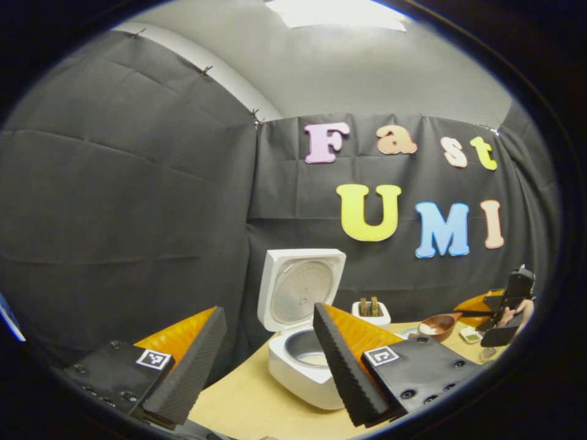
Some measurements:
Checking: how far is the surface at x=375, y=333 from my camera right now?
About 9.3 cm

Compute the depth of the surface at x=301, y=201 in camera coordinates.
About 110.4 cm

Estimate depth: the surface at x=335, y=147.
About 113.5 cm

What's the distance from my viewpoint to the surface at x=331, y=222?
About 102.3 cm

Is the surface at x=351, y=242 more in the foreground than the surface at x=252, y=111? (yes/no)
Yes

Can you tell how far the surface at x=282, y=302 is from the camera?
About 45.1 cm

